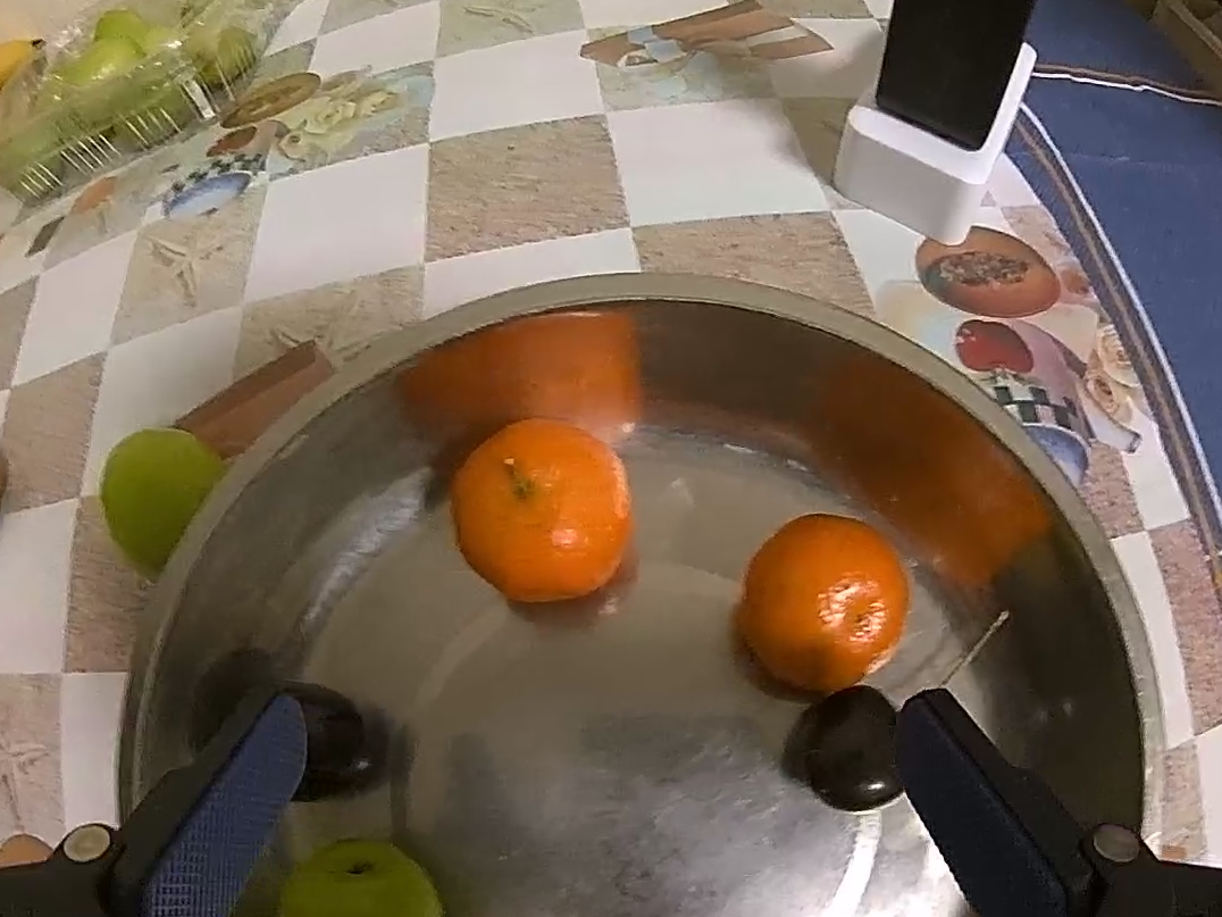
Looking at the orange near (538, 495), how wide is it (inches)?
1.5 inches

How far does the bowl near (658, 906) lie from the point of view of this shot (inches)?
5.5 inches

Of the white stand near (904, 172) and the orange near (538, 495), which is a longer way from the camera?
The white stand

